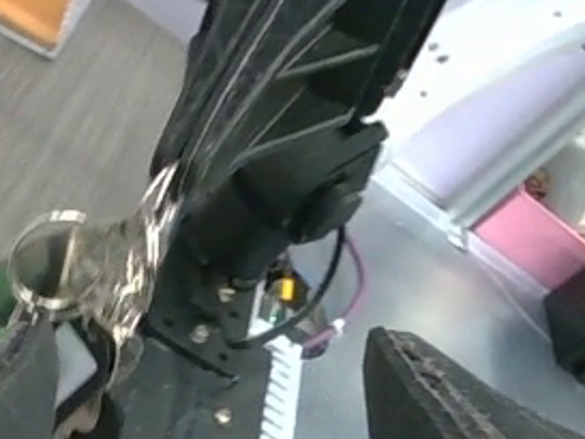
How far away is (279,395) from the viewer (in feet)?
1.759

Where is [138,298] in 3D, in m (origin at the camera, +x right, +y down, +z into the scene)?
(-0.037, 0.019, 0.198)

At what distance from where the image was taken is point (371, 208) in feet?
2.604

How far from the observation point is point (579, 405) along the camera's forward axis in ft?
2.637

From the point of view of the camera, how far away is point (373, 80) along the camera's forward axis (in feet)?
0.828

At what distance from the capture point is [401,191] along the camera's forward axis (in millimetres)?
854

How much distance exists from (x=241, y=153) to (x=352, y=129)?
0.272 metres

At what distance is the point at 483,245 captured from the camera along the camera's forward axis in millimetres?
897

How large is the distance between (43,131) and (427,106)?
251mm

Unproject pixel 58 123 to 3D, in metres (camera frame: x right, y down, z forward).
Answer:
(-0.162, -0.067, 0.574)

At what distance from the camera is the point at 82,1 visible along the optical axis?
1.991ft

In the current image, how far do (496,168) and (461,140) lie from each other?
0.045 metres

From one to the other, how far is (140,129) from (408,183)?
0.336 metres

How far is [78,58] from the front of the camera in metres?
0.642

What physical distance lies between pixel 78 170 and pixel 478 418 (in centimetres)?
49.0

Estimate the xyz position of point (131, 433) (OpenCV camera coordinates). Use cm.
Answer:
(-8.6, 11.4, 44.1)

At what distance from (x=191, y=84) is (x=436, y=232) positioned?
0.677m

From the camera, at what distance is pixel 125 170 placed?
589 mm
